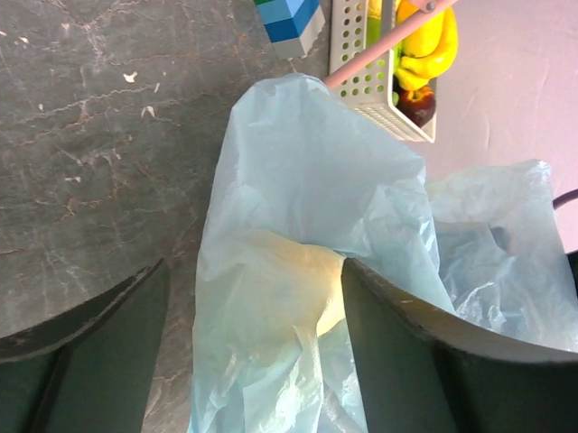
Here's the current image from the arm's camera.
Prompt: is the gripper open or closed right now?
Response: the gripper is open.

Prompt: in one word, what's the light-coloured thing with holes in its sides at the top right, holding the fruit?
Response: basket

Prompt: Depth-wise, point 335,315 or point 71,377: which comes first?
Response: point 71,377

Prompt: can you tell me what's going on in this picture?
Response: two dark gripper fingers are reaching toward a thin, pale blue plastic bag with something yellowish in it, on a dark scuffed surface with a basket of fruit and a blue and white block nearby.

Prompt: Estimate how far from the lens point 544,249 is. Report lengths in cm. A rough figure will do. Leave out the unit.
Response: 23

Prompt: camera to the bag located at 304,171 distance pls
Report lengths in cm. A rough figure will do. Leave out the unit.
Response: 22

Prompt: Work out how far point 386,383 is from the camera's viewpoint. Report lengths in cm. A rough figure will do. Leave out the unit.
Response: 10

